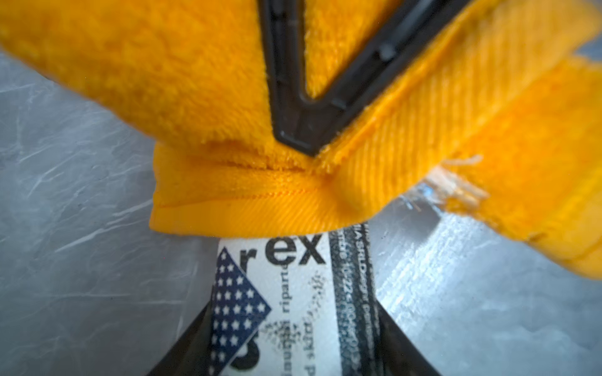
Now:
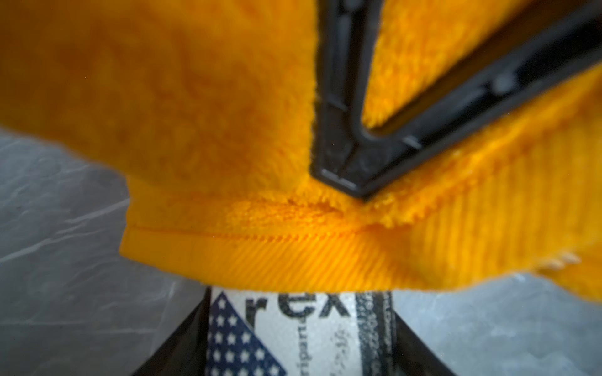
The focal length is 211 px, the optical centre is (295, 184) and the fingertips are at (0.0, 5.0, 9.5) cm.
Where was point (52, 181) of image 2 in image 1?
[103, 183]
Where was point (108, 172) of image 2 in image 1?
[144, 173]
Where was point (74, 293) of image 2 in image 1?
[120, 271]
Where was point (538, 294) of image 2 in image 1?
[530, 270]
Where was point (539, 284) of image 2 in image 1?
[529, 260]
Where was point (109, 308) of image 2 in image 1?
[147, 283]
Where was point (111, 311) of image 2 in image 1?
[149, 286]
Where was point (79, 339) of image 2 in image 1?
[125, 308]
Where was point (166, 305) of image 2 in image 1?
[191, 281]
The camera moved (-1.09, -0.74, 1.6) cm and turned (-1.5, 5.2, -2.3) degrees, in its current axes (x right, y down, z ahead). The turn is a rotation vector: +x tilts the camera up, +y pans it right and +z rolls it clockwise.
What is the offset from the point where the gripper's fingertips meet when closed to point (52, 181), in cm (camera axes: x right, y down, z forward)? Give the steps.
Same point in image 1: (103, 183)
Lens distortion: small
With the camera's turn undone = (103, 183) rotated by (1.5, -5.2, 2.3) degrees = (65, 168)
Parallax in x = 65 − 52 = 13 px
Pixels from centre = 65 − 295 = -230 px
Depth = (focal length × move right − pixels from centre × move ahead) ÷ parallax = (211 × (-1.09) − (-230) × 1.6) ÷ 13 = (-229.99 − (-368)) ÷ 13 = 138.01 ÷ 13 = 10.6 cm
Right of the camera = (x − centre x) × depth ÷ focal length = (52 − 295) × 10.6 ÷ 211 = -12.2 cm
Down from the camera = (y − centre y) × depth ÷ focal length = (181 − 184) × 10.6 ÷ 211 = -0.2 cm
Offset = (right, down, depth) − fingertips = (-12.2, -0.2, 10.6) − (0.0, 5.0, 9.5) = (-12.2, -5.2, 1.1) cm
Would the fingertips close on that exact spot? no
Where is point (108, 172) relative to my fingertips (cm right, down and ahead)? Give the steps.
Same point in image 1: (144, 173)
Lens distortion: small
With the camera's turn undone = (144, 173) rotated by (1.5, -5.2, 2.3) degrees = (113, 160)
Parallax in y = 160 − 172 = -12 px
Pixels from centre = 160 − 184 = -24 px
Depth = (focal length × move down − pixels from centre × move ahead) ÷ parallax = (211 × (-0.74) − (-24) × 1.6) ÷ (-12) = (-156.14 − (-38.4)) ÷ (-12) = -117.74 ÷ (-12) = 9.8 cm
Right of the camera = (x − centre x) × depth ÷ focal length = (108 − 295) × 9.8 ÷ 211 = -8.7 cm
Down from the camera = (y − centre y) × depth ÷ focal length = (172 − 184) × 9.8 ÷ 211 = -0.6 cm
Offset = (right, down, depth) − fingertips = (-8.7, -0.6, 9.8) − (0.0, 5.0, 9.5) = (-8.7, -5.6, 0.3) cm
Would the fingertips close on that exact spot? no
